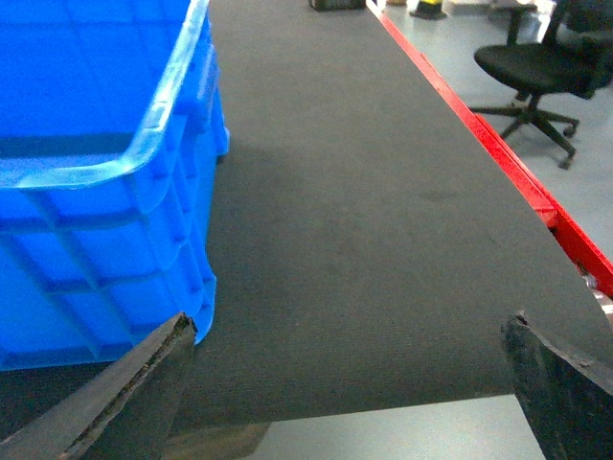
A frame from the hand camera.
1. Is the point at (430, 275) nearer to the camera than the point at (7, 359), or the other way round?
the point at (7, 359)
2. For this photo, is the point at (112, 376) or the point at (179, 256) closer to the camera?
the point at (112, 376)
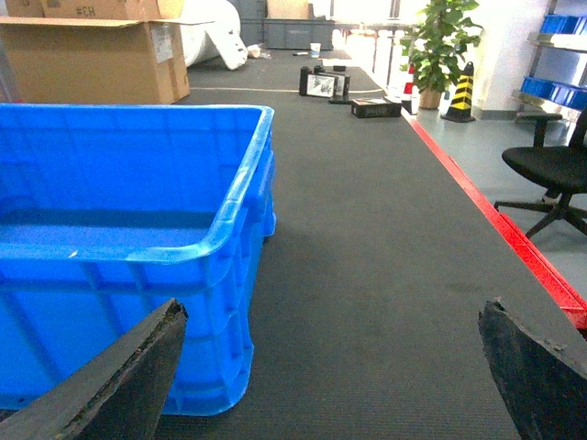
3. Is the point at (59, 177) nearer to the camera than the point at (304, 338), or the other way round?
the point at (304, 338)
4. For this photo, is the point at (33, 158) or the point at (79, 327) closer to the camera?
the point at (79, 327)
